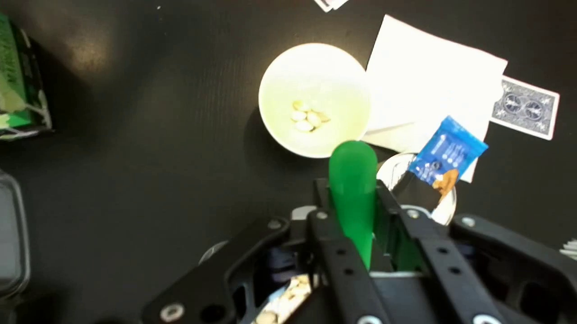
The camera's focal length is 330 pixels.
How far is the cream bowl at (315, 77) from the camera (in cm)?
32.7
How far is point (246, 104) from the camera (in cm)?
38.1
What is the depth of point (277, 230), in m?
0.117
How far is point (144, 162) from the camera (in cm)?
36.2
